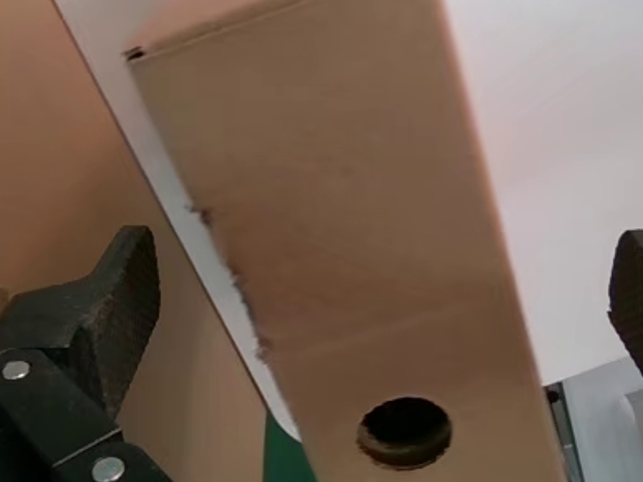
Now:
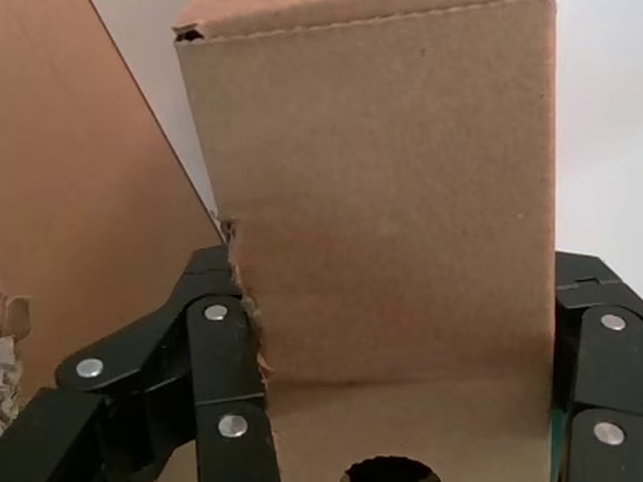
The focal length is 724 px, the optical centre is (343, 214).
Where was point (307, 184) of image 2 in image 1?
[272, 162]
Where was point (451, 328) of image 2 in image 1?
[400, 297]
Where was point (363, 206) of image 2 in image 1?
[322, 182]
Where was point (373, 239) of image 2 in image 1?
[330, 213]
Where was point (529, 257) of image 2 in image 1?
[467, 231]
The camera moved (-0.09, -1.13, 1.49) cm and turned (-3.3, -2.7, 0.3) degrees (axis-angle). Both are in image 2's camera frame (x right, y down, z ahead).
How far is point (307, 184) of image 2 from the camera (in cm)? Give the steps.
Same point in image 1: (272, 162)
Lens distortion: small
Corrected for the turn = (272, 162) rotated by (3.3, 2.7, -0.3) degrees = (306, 120)
Shift in y = 120 - 184 = -64 px
Pixels from centre = 120 - 214 = -94 px
Depth = (focal length * move down - pixels from centre * move ahead) / shift = (724 * (-1.13) - (-94) * 1.49) / (-64) = (-818.12 - (-140.06)) / (-64) = -678.06 / (-64) = 10.6 cm
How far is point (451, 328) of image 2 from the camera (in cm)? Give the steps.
Same point in image 1: (400, 297)
Lens distortion: small
Corrected for the turn = (400, 297) rotated by (3.3, 2.7, -0.3) degrees = (434, 255)
Shift in y = 255 - 328 = -73 px
Pixels from centre = 255 - 214 = 41 px
Depth = (focal length * move down - pixels from centre * move ahead) / shift = (724 * (-1.13) - 41 * 1.49) / (-73) = (-818.12 - 61.09) / (-73) = -879.21 / (-73) = 12.0 cm
